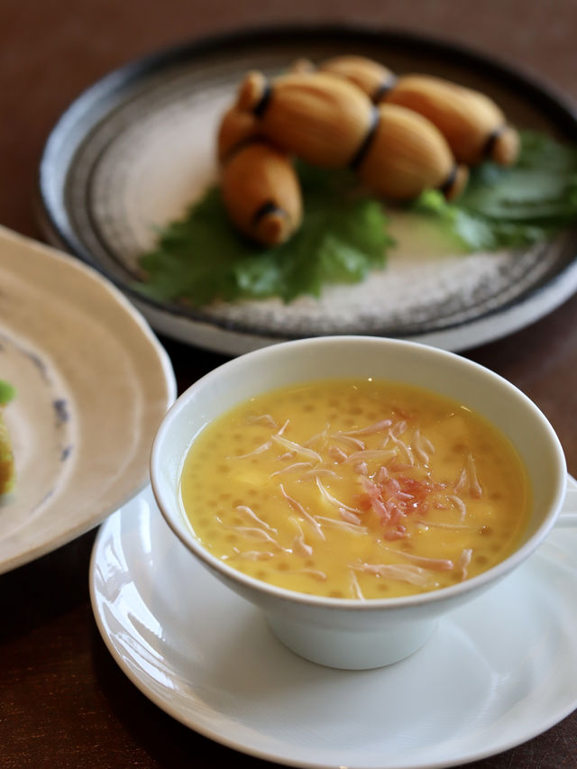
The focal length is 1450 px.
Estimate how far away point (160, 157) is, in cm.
65.8
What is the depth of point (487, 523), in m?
0.383
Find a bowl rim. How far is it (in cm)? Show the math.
Position in the image: (337, 601)
Edges: (153, 475), (564, 493)
Apparent size = √((564 - 153)² + (493 - 475)²) = 411 px
True size ≈ 10.3 cm
Depth = focal length × true size / apparent size = 1450 × 10.3 / 411 = 36.3 cm
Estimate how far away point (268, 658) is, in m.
0.392
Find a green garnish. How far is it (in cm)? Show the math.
Position in the image: (279, 269)
Edges: (138, 285), (385, 224)
Apparent size = √((385 - 138)² + (285 - 224)²) = 254 px
True size ≈ 10.3 cm
Depth = focal length × true size / apparent size = 1450 × 10.3 / 254 = 58.8 cm
